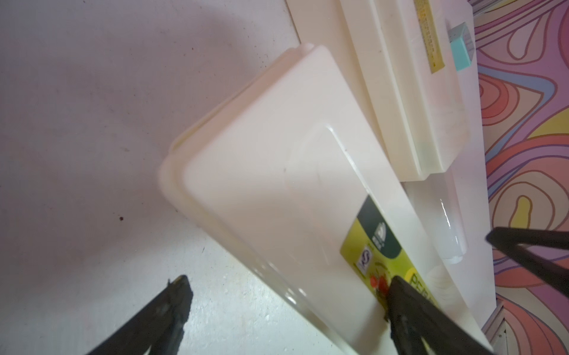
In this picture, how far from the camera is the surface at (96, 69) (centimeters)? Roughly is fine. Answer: Around 11 centimeters
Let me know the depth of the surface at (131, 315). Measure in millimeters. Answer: Around 116 millimeters
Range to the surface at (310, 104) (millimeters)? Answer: Around 75 millimeters
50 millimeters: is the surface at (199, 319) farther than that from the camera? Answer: Yes
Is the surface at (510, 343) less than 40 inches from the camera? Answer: Yes
